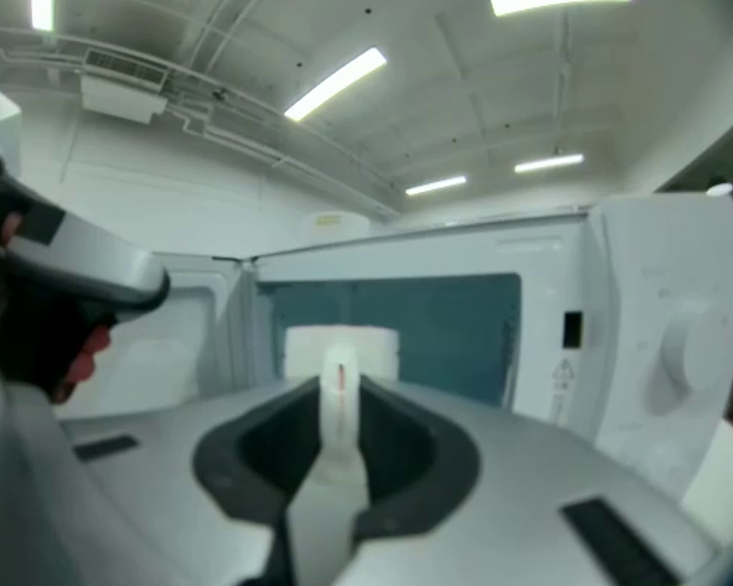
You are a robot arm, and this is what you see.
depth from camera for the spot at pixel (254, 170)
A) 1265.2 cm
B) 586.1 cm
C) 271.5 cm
C)

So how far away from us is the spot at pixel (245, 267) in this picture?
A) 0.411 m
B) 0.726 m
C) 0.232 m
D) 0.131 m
C)

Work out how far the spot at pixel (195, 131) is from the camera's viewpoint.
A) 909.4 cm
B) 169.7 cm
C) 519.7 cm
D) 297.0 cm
B)

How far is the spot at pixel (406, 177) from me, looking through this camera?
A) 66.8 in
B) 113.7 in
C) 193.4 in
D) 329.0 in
C)

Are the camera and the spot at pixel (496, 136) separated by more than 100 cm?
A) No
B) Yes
B)

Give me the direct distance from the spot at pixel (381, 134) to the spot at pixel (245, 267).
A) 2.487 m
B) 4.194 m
B)

